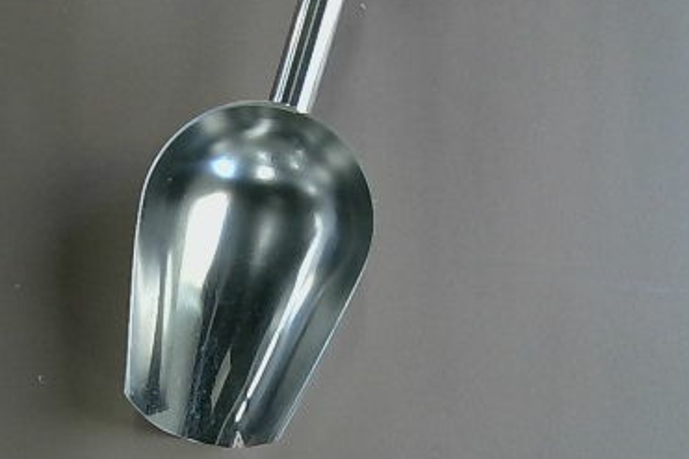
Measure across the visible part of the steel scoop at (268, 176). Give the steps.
True span ≈ 8.8 cm
Edge pixels: (153, 164), (369, 188)
Span in pixels = √((369 - 153)² + (188 - 164)²) = 217 px
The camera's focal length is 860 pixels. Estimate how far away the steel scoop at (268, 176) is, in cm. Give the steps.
Depth = focal length × true span / span in pixels = 860 × 8.8 / 217 = 34.9 cm
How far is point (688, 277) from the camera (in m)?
0.40
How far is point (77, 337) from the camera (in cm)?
38.5
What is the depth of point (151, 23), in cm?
39.1
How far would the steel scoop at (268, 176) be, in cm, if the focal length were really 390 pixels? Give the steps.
Depth = focal length × true span / span in pixels = 390 × 8.8 / 217 = 15.8 cm
